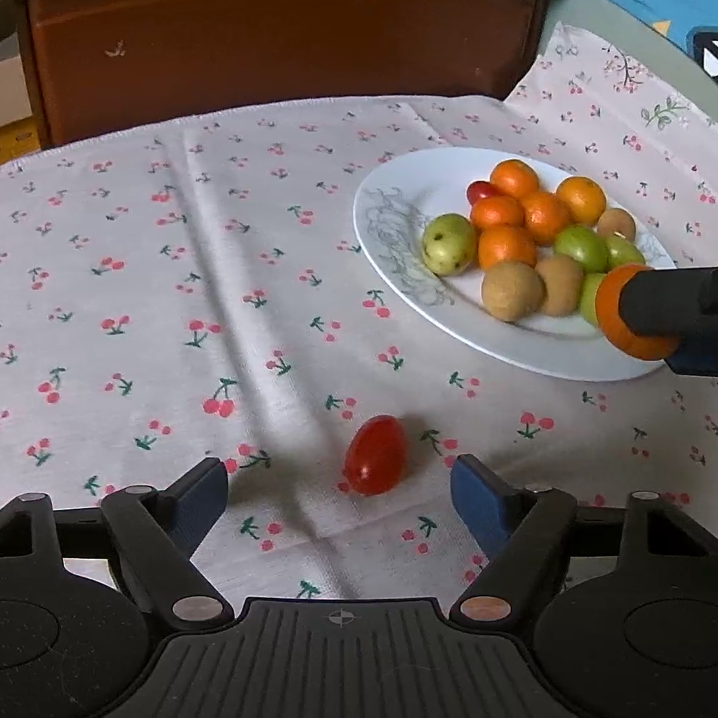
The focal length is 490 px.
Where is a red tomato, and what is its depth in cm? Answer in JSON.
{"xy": [376, 455], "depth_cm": 16.1}
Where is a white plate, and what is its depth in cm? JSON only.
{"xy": [416, 187], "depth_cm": 28.6}
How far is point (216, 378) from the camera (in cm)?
19.4
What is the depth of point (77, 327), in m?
0.205
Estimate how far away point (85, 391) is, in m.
0.183
